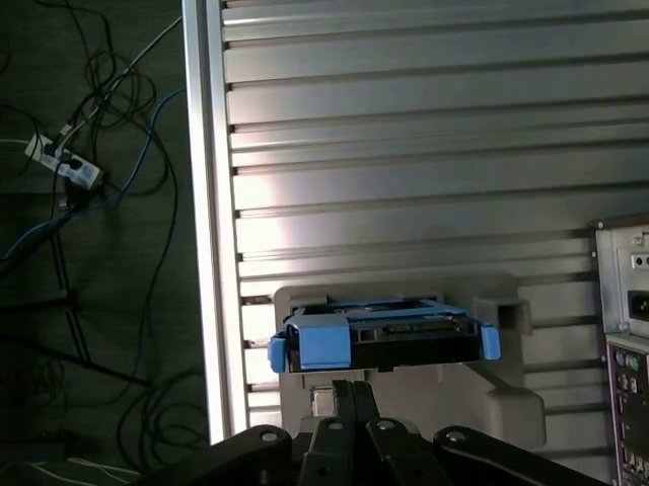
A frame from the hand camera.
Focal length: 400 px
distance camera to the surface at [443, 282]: 36 cm
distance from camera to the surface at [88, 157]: 122 cm
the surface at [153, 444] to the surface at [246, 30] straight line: 124 cm
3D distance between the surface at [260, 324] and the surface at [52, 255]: 113 cm
